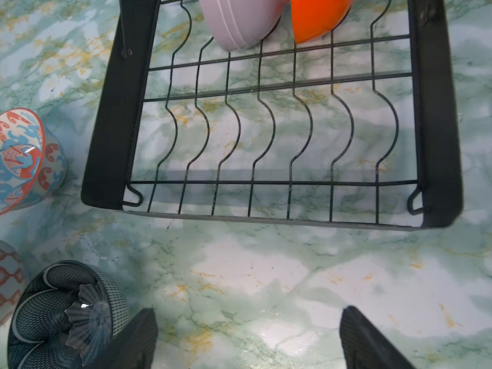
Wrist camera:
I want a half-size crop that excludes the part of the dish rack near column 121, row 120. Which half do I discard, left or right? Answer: left
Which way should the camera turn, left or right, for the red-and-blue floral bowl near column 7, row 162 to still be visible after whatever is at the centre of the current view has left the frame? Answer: left
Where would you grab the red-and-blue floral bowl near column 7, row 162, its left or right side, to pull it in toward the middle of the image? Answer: right
